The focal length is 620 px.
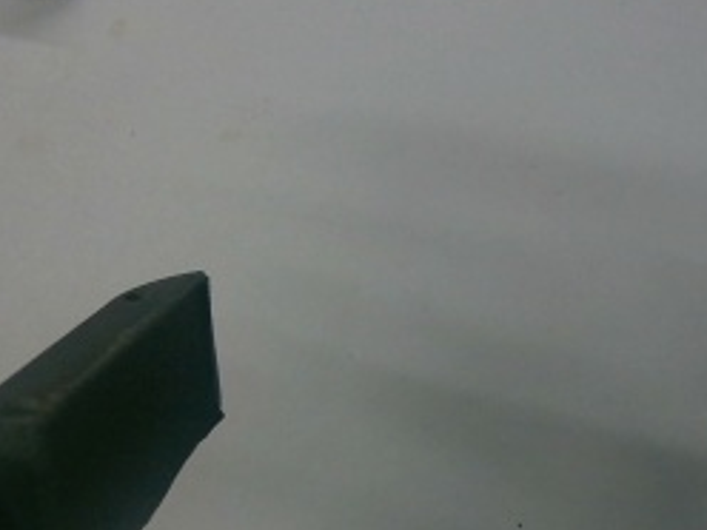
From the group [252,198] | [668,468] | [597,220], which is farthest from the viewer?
[252,198]

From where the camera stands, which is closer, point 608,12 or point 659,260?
point 659,260

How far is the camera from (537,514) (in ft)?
0.391

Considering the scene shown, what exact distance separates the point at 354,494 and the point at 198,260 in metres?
0.068

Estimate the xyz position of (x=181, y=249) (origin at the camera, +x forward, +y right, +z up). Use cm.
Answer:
(16.2, -4.2, 0.4)

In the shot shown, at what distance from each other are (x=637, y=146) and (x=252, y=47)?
110mm

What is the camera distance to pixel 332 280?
0.148m

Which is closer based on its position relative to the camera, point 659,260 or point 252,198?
point 659,260

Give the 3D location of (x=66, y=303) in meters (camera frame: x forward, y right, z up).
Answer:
(0.164, -0.069, -0.009)

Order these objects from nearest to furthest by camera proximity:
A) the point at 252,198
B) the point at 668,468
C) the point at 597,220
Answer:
the point at 668,468
the point at 597,220
the point at 252,198

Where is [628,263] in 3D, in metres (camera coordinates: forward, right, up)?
(0.132, 0.062, 0.000)

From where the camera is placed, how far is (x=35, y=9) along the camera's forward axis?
0.208m

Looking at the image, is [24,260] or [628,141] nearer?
[628,141]

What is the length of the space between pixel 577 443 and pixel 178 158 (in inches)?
4.85

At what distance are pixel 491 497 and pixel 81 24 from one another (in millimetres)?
181

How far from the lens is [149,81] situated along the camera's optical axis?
185 mm

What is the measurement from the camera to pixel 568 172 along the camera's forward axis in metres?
0.143

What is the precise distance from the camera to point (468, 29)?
0.165 meters

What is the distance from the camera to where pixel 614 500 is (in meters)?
0.116

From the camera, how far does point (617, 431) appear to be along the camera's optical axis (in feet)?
0.395

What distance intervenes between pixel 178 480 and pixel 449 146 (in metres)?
0.098

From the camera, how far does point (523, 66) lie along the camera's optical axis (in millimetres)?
157

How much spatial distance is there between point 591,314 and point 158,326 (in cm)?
9.0
